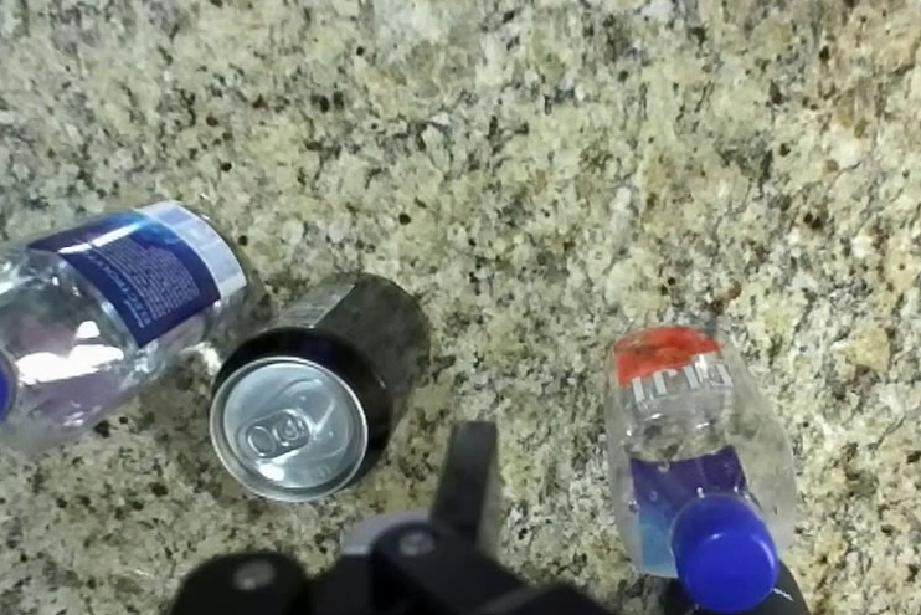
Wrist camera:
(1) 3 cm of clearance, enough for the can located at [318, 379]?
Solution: no
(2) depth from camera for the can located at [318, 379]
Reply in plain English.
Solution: 31.2 cm or so.
